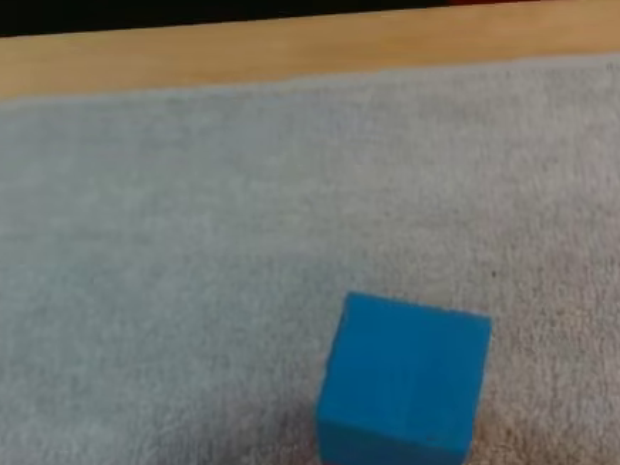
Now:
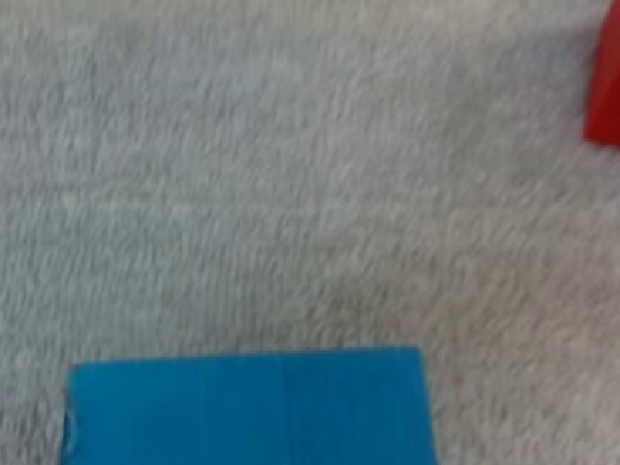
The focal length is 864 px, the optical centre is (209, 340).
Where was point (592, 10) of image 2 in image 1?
[317, 382]
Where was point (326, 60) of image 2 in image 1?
[130, 427]
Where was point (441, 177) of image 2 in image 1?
out of view
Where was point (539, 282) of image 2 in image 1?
out of view
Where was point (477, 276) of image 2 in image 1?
out of view
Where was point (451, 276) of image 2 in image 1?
out of view
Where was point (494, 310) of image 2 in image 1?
out of view
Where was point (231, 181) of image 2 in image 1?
out of view
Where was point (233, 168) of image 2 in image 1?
out of view
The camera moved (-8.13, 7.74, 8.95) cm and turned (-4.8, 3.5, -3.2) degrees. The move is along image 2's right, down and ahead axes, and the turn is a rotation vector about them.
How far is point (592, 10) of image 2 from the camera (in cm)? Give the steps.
In image 1: (317, 382)
Lens distortion: small
Corrected for the turn = (317, 382) rotated by (4.8, -3.5, 3.2) degrees = (263, 314)
Parallax in x = 263 - 592 = -329 px
Pixels from centre = 263 - 209 = 54 px
Depth = (focal length · move right - pixels from centre · move ahead) / parallax = (864 · (-8.13) - 54 · 8.95) / (-329) = (-7024.32 - 483.3) / (-329) = -7507.62 / (-329) = 22.8 cm
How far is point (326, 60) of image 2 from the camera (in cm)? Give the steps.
In image 1: (130, 427)
Lens distortion: small
Corrected for the turn = (130, 427) rotated by (4.8, -3.5, 3.2) degrees = (74, 349)
Parallax in y = 349 - 60 = 289 px
Pixels from centre = 349 - 340 = 9 px
Depth = (focal length · move down - pixels from centre · move ahead) / parallax = (864 · 7.74 - 9 · 8.95) / 289 = (6687.36 - 80.55) / 289 = 6606.81 / 289 = 22.9 cm
